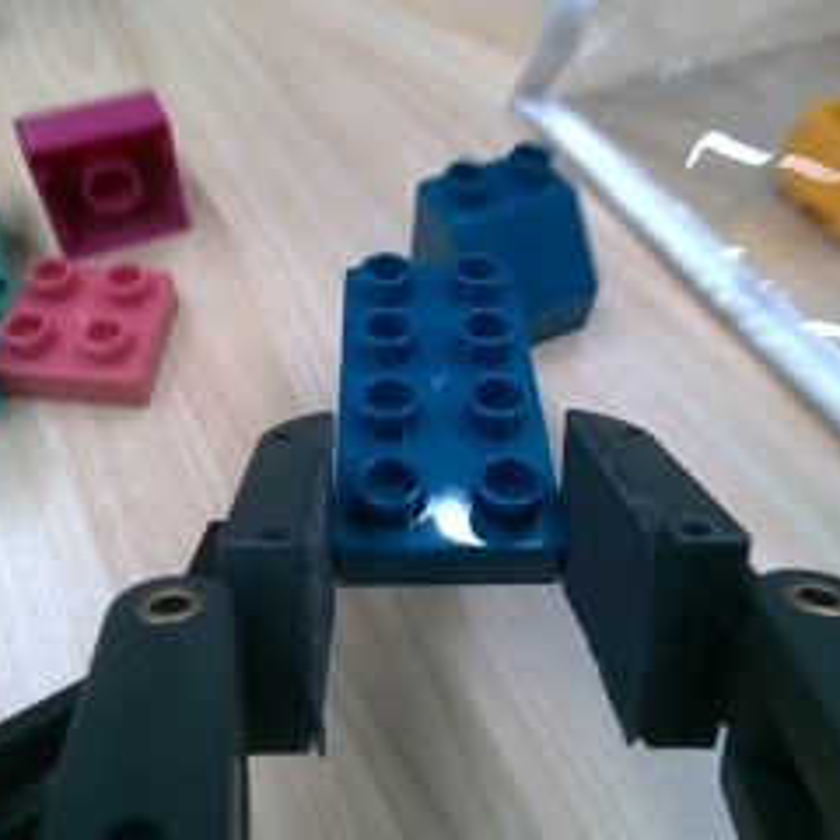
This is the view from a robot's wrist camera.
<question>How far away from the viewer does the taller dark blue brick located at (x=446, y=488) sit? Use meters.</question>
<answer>0.098 m</answer>
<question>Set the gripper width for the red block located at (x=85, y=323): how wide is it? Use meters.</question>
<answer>0.032 m</answer>
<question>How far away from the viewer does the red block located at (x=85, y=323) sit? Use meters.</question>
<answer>0.156 m</answer>
